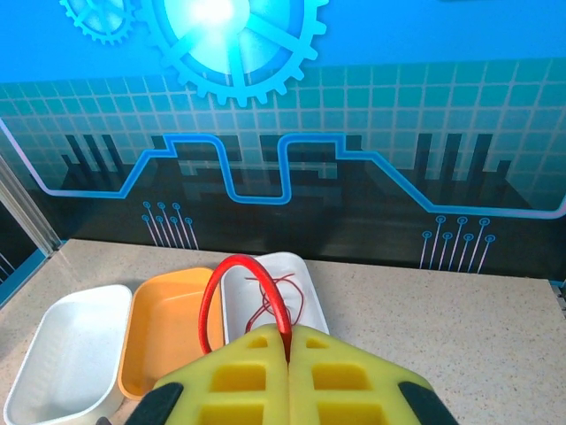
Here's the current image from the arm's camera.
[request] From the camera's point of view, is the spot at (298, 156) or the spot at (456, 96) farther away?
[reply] the spot at (298, 156)
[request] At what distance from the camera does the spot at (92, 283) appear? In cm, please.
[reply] ~77.1 cm
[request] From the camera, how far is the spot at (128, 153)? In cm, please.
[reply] ~69.0 cm
